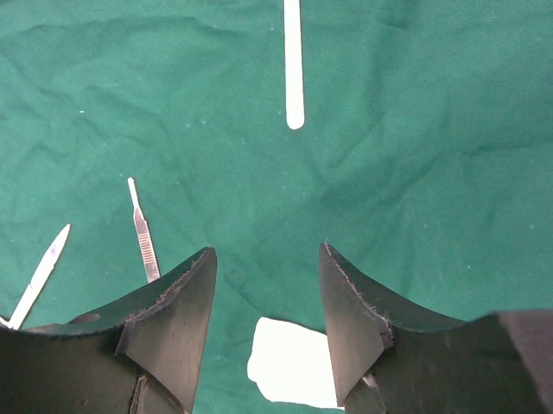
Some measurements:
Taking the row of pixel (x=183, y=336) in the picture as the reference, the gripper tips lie above it.
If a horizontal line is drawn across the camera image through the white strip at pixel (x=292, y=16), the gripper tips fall below it.
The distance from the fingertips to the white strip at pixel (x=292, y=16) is 0.160 metres.
